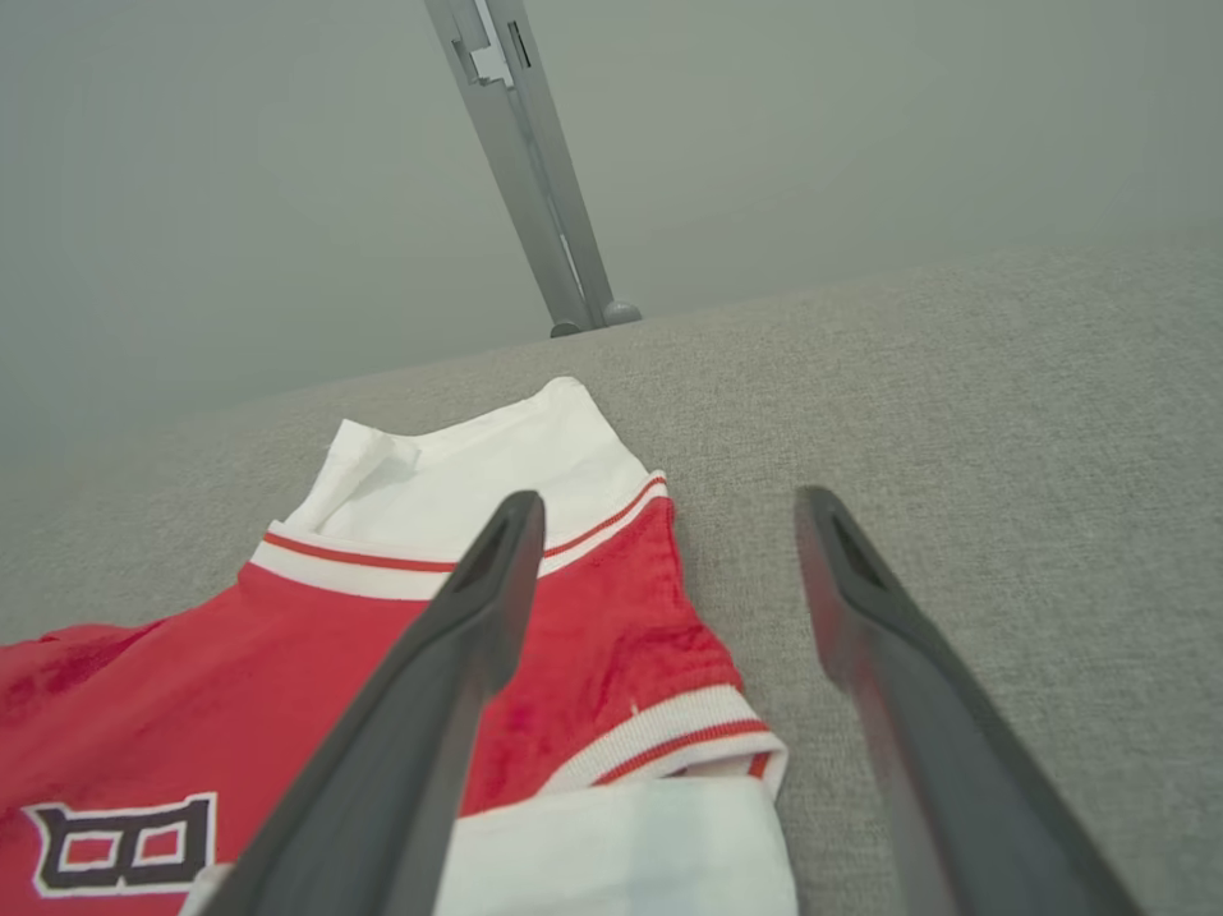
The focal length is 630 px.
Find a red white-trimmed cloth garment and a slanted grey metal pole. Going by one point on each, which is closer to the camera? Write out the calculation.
Red white-trimmed cloth garment: at (64, 768), depth ≈ 18.4 cm
Slanted grey metal pole: at (490, 49), depth ≈ 53.1 cm
Comparison: 18.4 < 53.1
Closer: red white-trimmed cloth garment
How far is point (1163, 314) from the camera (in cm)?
24.4
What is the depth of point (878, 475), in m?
0.210
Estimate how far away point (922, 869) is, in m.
0.061
